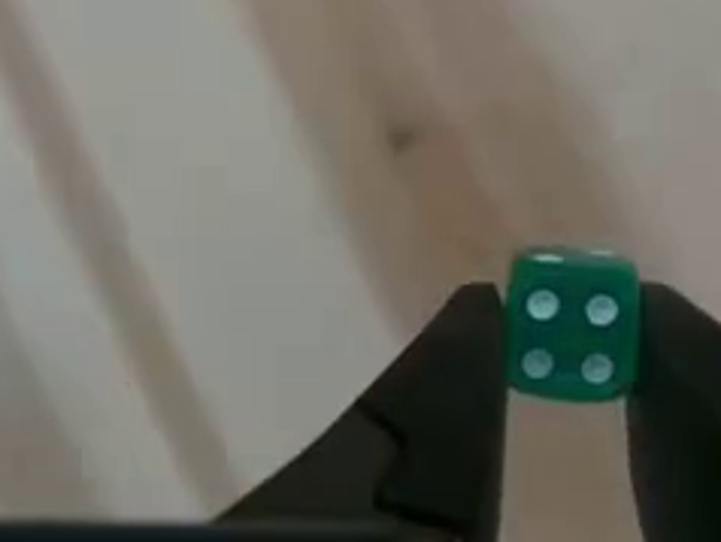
From the image, the width of the small green die is estimated at 1.3 cm.
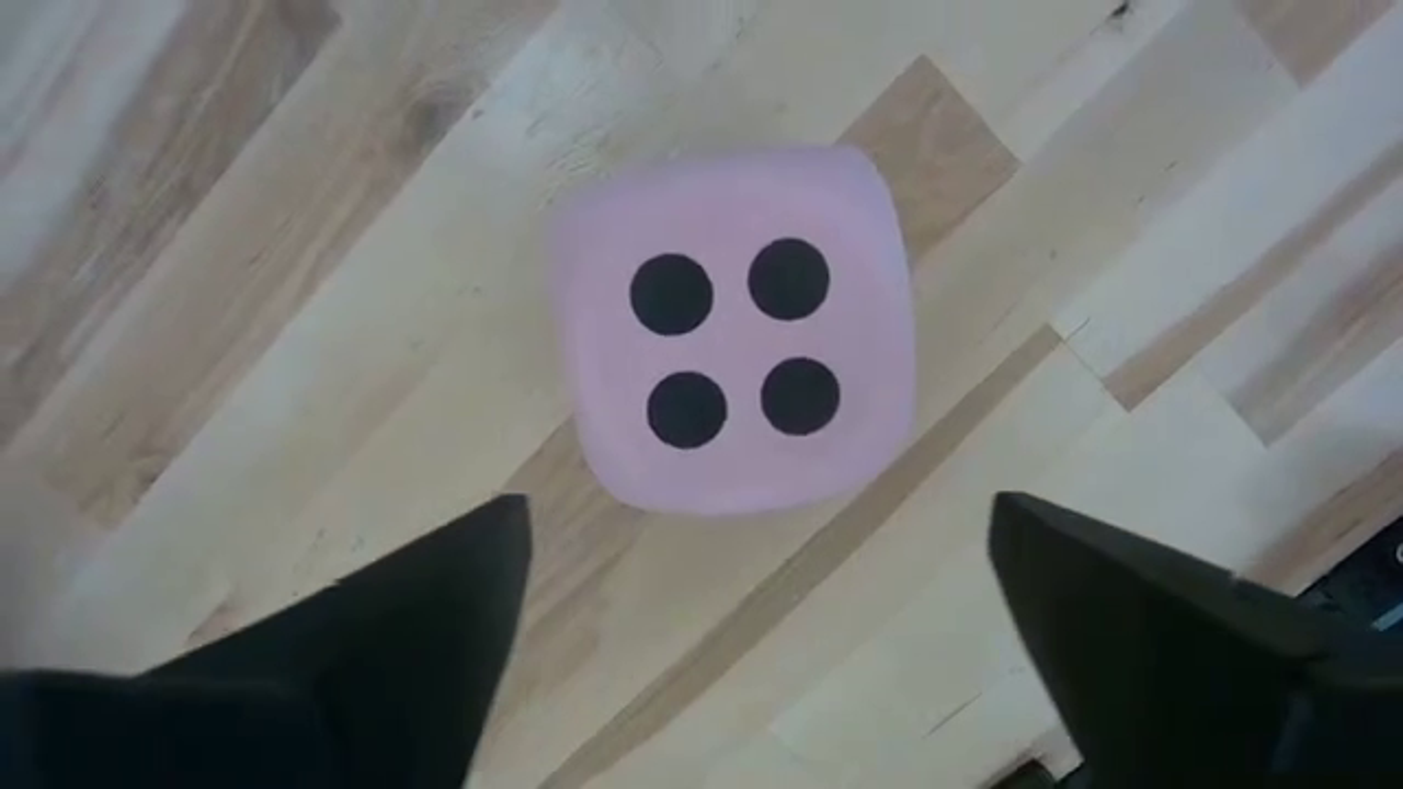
From the image, the width of the pink die is estimated at 7.6 cm.
